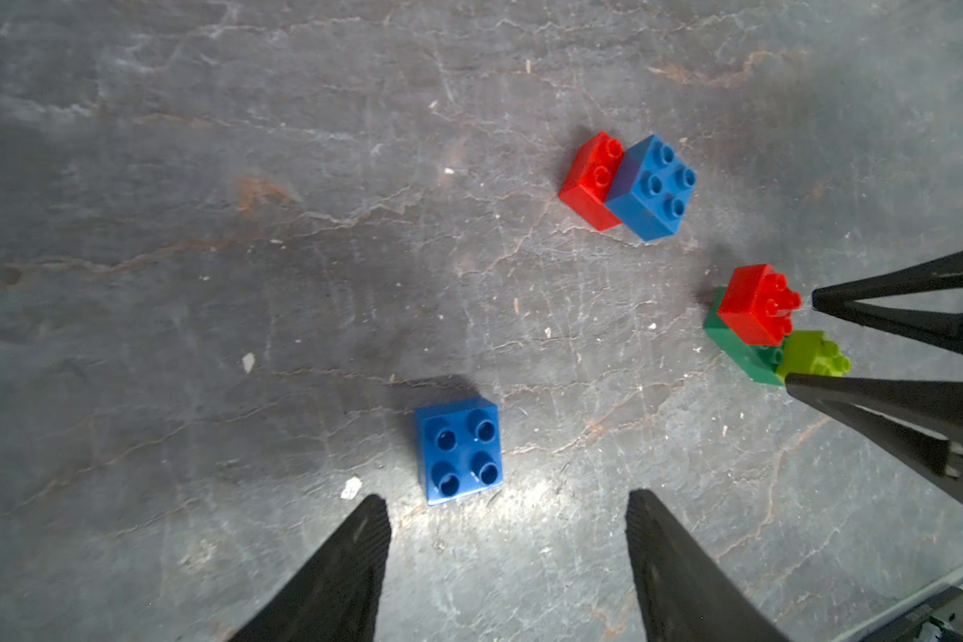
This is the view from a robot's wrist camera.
**Question:** Relative to the fingertips, is the blue lego brick at (456, 429) or the red lego brick at (759, 302) nearer?
**Answer:** blue lego brick

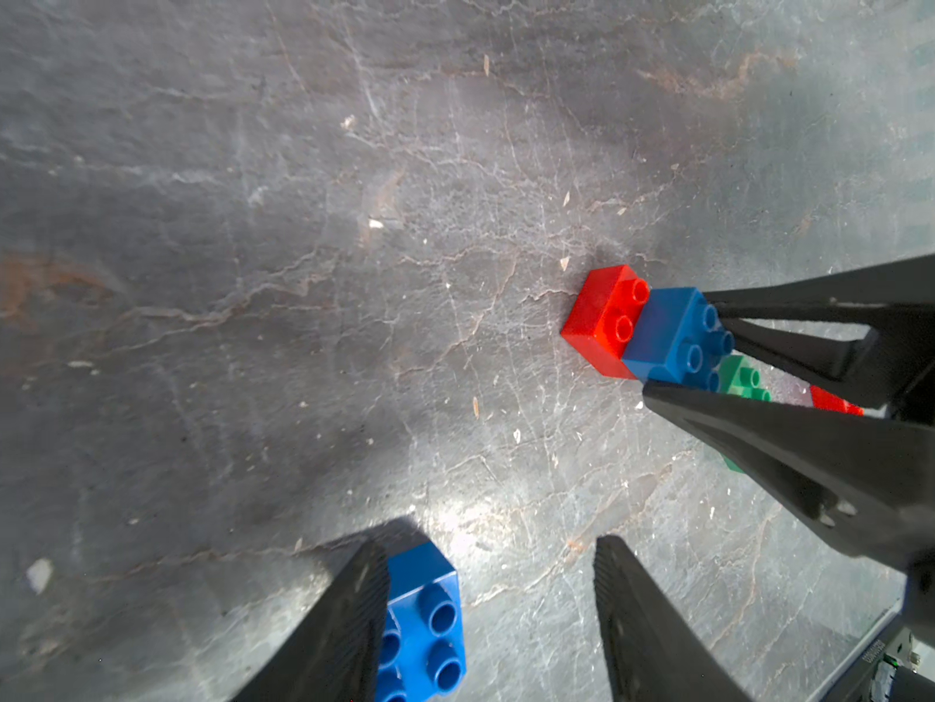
**Question:** Relative to the fingertips, is the red lego brick at (610, 303) or the small blue lego brick at (423, 668) nearer?
**Answer:** small blue lego brick

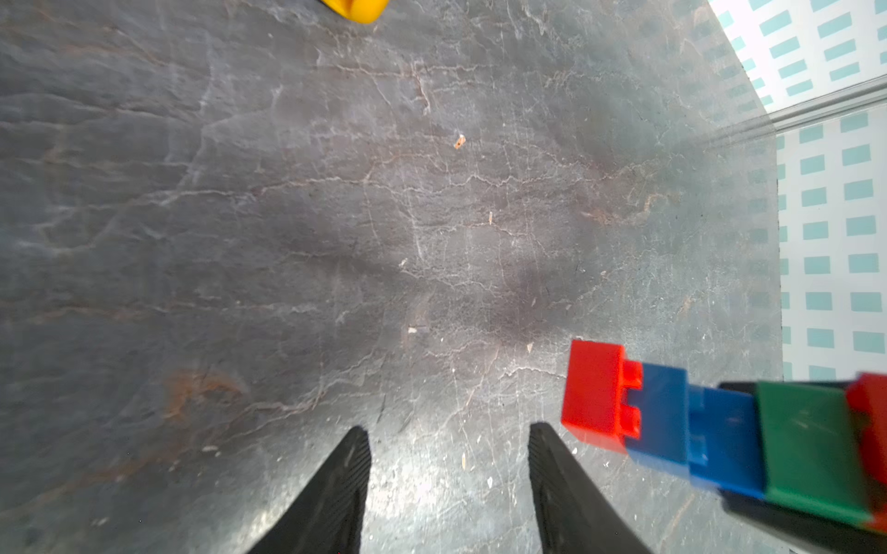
**Question:** Relative to the fingertips, is the blue lego brick at (725, 454) or the red lego brick at (598, 418) nearer?
**Answer:** red lego brick

